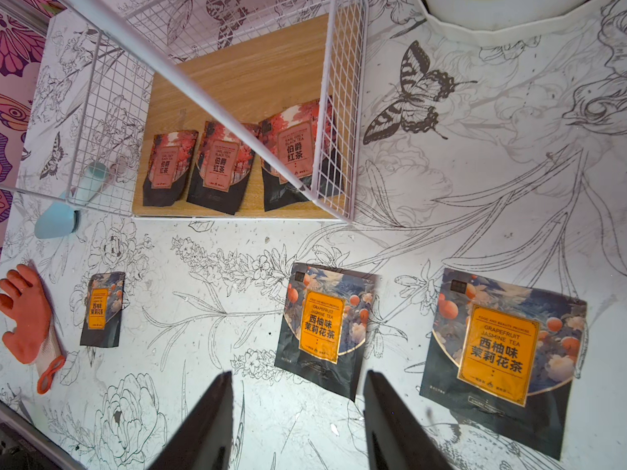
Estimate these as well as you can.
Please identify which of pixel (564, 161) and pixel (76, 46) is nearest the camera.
Looks like pixel (564, 161).
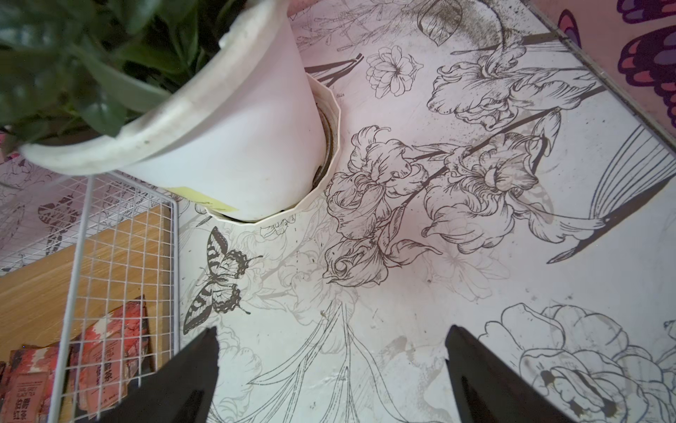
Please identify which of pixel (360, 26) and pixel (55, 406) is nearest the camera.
Looks like pixel (55, 406).
